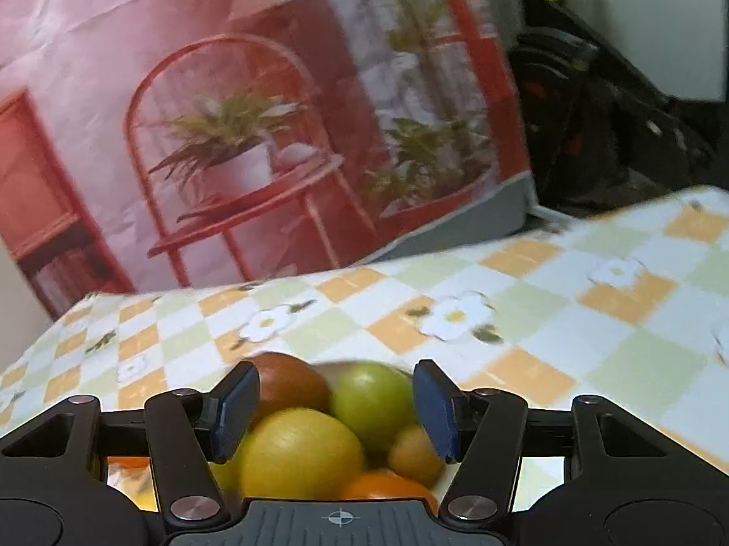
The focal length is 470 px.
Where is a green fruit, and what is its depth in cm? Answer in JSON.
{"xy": [372, 398], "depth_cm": 22.4}
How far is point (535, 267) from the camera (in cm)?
34.5
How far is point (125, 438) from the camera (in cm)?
8.7
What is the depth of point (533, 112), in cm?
117.9
